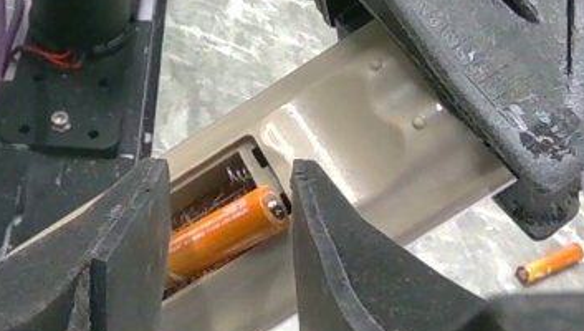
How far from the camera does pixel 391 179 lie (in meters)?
0.155

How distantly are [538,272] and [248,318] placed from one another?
0.305m

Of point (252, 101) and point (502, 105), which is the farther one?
point (252, 101)

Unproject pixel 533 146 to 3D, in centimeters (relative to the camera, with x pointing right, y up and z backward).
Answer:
(4.6, 0.4, -14.0)

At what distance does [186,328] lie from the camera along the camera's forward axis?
15.9cm

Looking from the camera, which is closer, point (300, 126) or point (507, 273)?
point (300, 126)

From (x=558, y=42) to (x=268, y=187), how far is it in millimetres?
67

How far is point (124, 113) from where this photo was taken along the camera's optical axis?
1.434ft

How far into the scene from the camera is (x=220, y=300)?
6.24 inches

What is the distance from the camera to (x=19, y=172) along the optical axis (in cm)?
40.3

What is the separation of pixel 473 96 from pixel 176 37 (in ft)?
1.219

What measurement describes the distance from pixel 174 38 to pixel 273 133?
34.4 centimetres

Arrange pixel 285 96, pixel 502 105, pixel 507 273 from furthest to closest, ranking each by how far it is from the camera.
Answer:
1. pixel 507 273
2. pixel 285 96
3. pixel 502 105

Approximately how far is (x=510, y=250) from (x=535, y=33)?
0.307 metres

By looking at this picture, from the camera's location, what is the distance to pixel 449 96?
0.151 meters

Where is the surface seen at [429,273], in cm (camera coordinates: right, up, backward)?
(1.7, -1.3, -9.0)

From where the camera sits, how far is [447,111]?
154mm

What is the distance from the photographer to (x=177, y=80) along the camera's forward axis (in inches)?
18.45

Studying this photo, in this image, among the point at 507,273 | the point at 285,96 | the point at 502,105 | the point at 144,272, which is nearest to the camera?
the point at 144,272

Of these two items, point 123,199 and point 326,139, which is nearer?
point 123,199

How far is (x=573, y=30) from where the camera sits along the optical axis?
0.147 m

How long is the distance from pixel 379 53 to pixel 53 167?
29.6 centimetres

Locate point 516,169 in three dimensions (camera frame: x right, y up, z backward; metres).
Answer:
(0.043, 0.000, -0.141)
